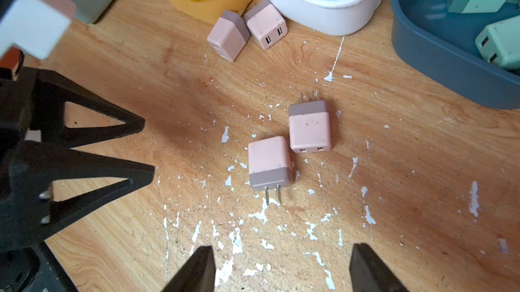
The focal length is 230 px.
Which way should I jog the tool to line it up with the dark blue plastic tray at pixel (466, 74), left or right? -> right
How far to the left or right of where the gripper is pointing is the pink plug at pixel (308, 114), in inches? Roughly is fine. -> right: 1 inch
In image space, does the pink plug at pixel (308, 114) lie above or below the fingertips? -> above
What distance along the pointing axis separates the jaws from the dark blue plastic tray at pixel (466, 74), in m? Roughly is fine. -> about 0.13 metres
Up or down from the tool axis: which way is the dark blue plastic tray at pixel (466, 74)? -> up
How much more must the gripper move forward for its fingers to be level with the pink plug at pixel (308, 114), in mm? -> about 153 millimetres
